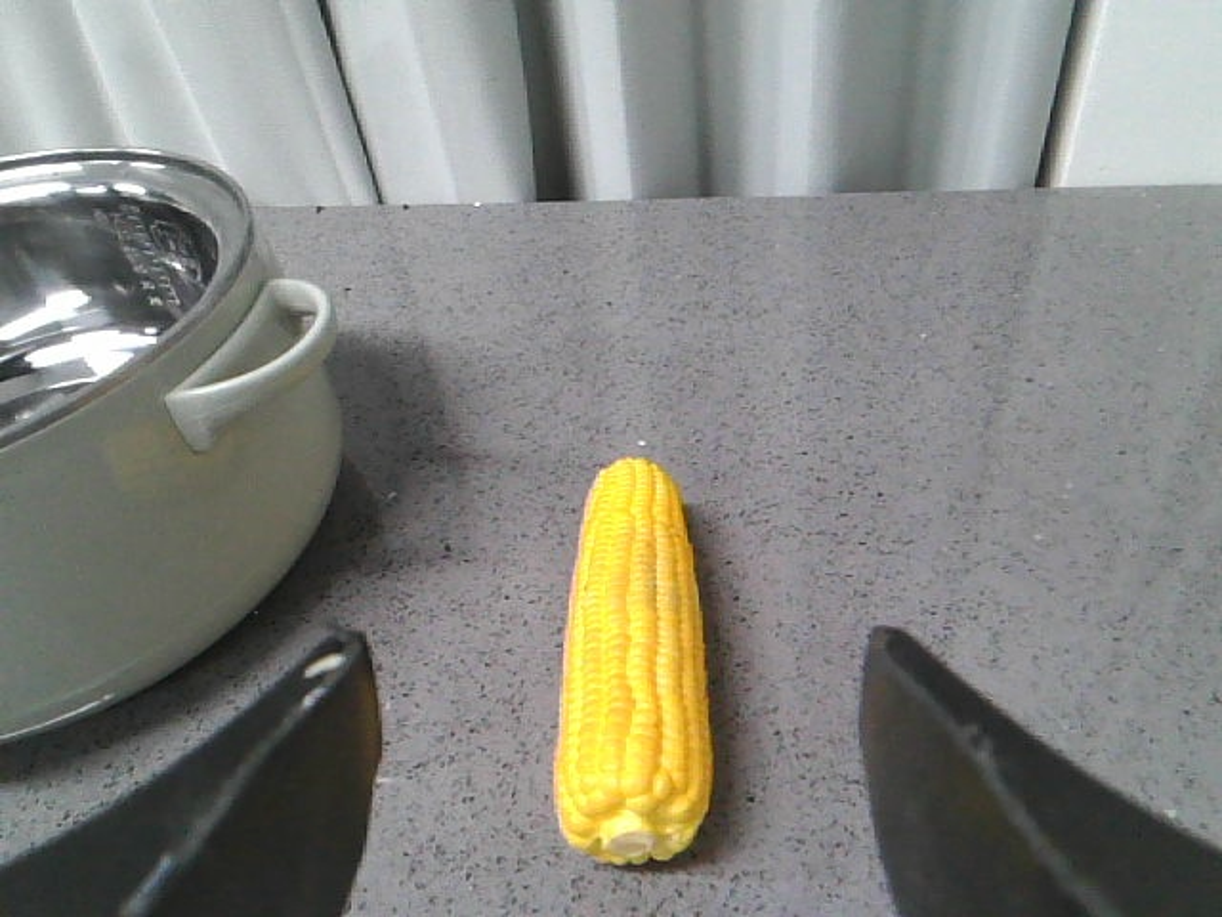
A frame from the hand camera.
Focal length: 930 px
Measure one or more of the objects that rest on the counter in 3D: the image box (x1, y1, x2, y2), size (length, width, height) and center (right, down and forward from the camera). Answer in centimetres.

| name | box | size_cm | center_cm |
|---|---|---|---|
| yellow corn cob | [554, 458, 712, 864] | [15.0, 4.7, 5.0] | [0.9, 6.5, 33.4] |

